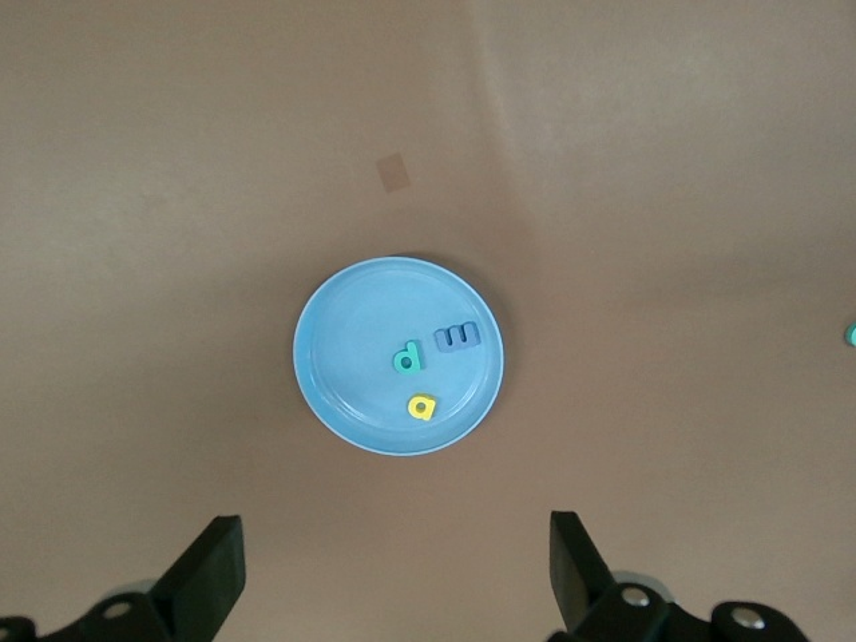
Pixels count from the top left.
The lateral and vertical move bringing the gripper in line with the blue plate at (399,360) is 22 mm to the left and 1 mm up.
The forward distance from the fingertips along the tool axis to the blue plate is 336 mm.
